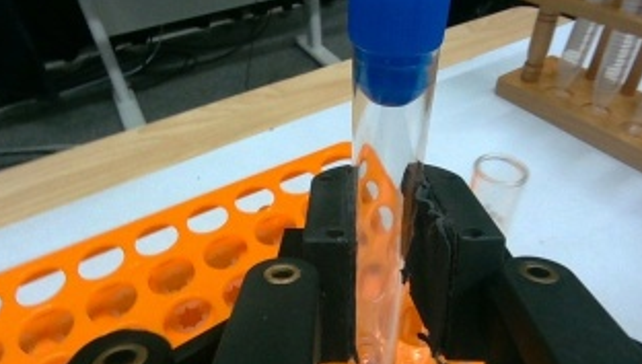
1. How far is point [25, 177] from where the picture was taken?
Point [25, 177] lies at roughly 13 inches from the camera.
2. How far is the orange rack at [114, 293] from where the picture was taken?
The orange rack at [114, 293] lies at roughly 7 inches from the camera.
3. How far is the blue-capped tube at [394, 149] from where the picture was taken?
The blue-capped tube at [394, 149] lies at roughly 3 inches from the camera.
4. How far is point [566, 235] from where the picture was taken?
Point [566, 235] lies at roughly 9 inches from the camera.
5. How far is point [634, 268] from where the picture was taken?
Point [634, 268] lies at roughly 9 inches from the camera.
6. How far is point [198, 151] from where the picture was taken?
Point [198, 151] lies at roughly 14 inches from the camera.
